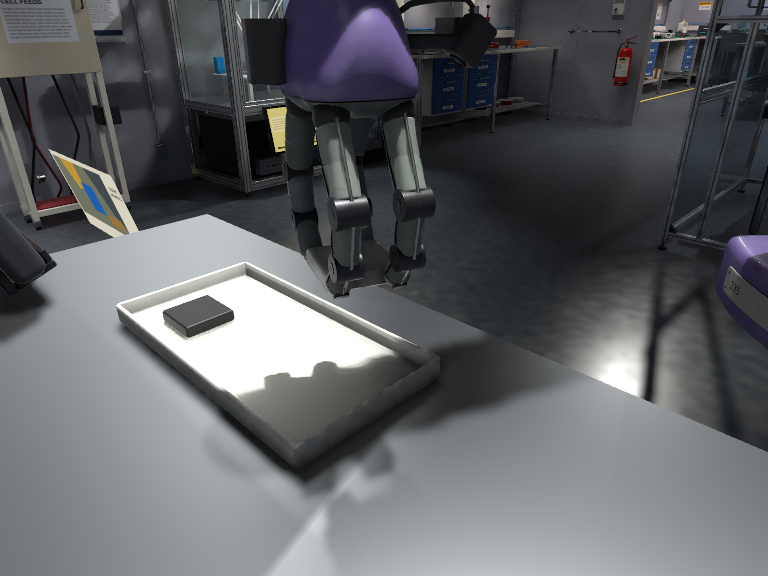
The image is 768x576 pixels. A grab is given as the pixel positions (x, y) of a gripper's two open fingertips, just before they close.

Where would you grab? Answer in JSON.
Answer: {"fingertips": [[159, 328], [238, 311]]}

